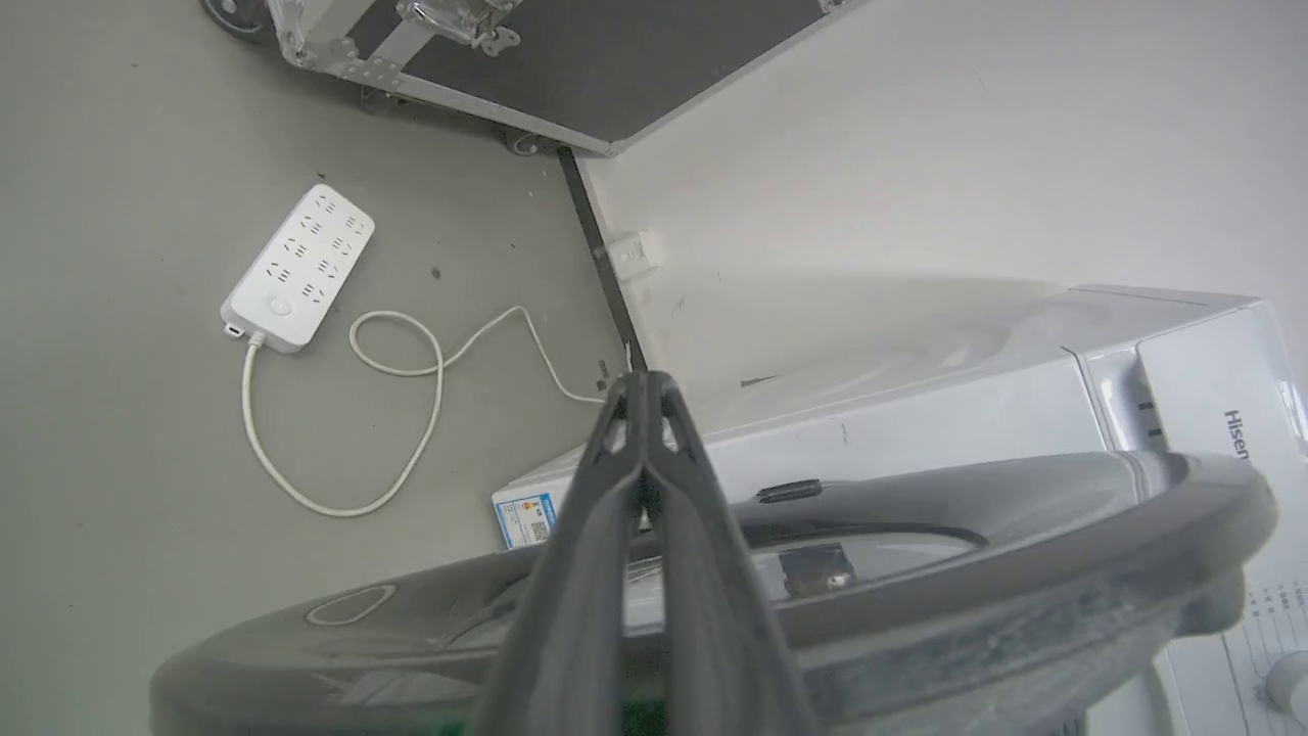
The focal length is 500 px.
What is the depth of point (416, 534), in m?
0.661
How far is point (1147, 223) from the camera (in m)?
0.715
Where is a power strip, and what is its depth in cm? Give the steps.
Position in the image: (288, 287)
Endpoints: (264, 249), (333, 299)
Apparent span = √((333 − 264)² + (299 − 249)²) = 85 px
Physical span ≈ 10.1 cm
Distance = focal length × physical span ÷ apparent span = 500 × 10.1 ÷ 85 = 59.4 cm
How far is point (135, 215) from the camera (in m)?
0.520
